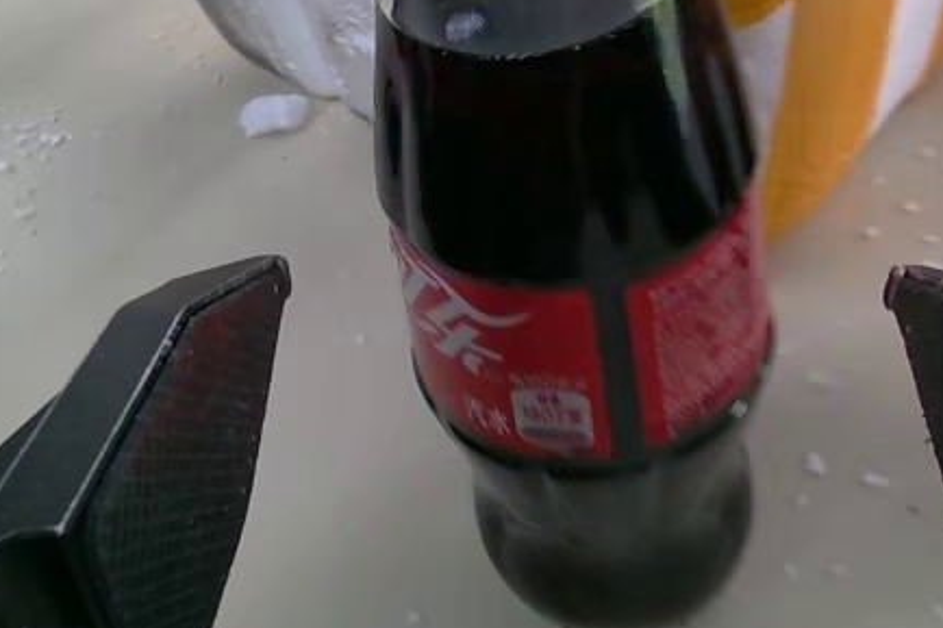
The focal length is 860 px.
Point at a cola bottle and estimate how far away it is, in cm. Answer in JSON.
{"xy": [589, 70], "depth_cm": 9.4}
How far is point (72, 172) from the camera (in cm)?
31.8
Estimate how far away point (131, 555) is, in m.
0.063
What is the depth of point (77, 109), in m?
0.348
